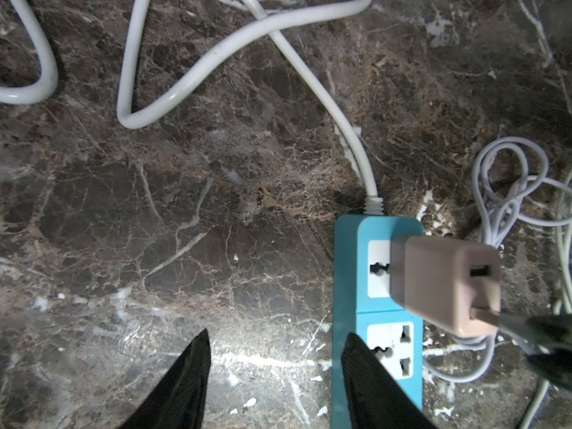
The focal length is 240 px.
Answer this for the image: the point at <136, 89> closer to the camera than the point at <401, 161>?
Yes
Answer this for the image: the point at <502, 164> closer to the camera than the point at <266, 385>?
No
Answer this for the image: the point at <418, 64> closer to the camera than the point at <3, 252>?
No
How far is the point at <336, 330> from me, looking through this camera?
17.6 cm
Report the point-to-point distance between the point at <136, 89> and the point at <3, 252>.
11.7 cm
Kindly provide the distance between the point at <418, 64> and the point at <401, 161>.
7.7 cm
